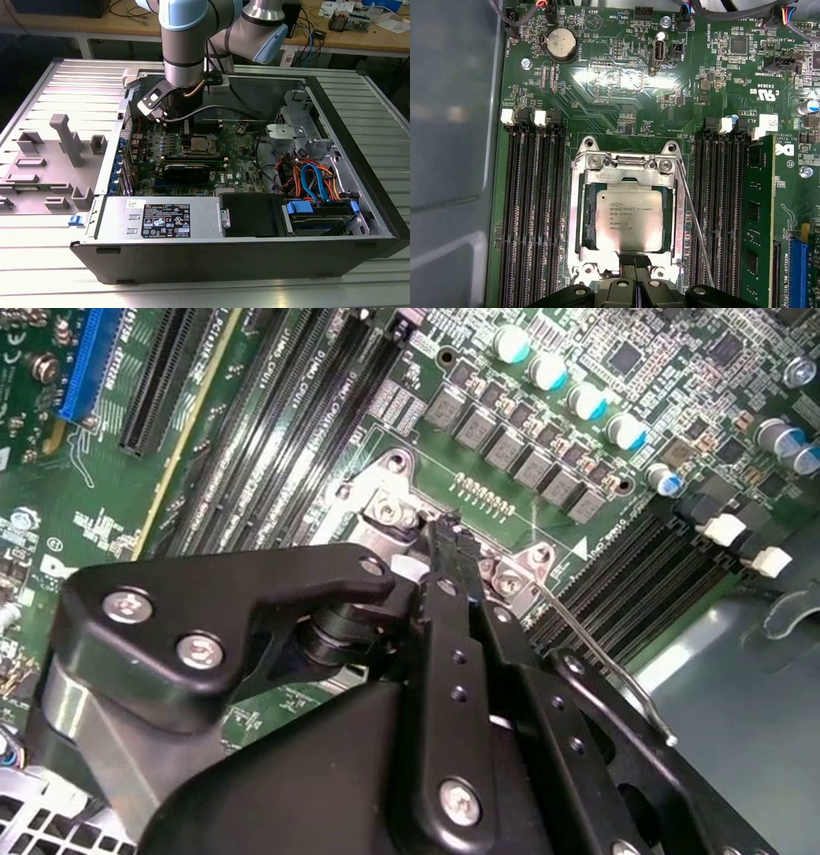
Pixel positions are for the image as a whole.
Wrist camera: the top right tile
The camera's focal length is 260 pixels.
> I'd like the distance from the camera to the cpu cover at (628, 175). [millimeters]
164 mm
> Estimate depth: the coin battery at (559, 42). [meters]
0.168 m
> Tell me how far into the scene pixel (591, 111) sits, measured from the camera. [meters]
0.173 m
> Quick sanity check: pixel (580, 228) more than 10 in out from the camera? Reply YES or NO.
NO
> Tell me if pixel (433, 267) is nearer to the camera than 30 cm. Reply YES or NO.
YES
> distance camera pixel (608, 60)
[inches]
6.9 in
